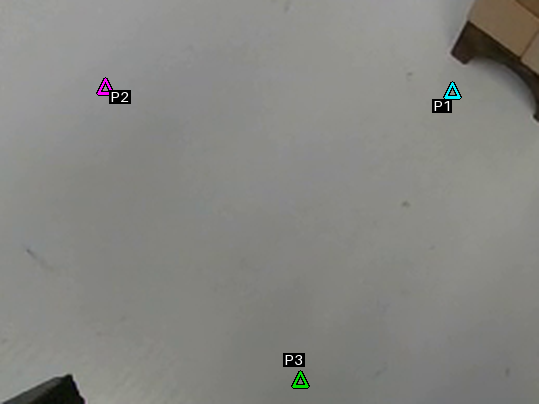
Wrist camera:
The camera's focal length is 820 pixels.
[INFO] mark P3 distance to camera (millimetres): 340
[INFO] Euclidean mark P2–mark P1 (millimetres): 159
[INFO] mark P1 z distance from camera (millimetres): 387
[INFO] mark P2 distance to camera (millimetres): 378
